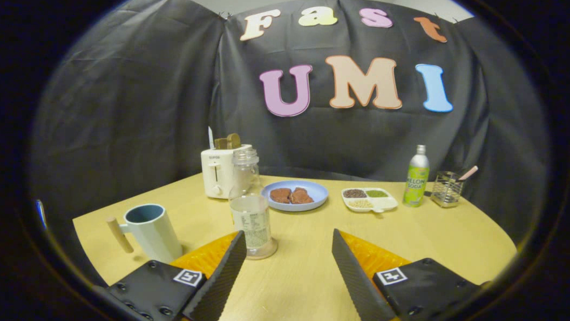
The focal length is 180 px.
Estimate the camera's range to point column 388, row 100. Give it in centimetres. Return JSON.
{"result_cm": 67}
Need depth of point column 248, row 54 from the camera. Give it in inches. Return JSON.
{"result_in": 38}
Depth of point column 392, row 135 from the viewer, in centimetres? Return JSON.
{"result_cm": 70}
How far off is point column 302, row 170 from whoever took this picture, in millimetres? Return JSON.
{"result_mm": 924}
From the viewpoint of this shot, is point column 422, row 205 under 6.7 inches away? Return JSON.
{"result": false}
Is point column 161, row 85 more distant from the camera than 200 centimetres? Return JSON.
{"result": false}
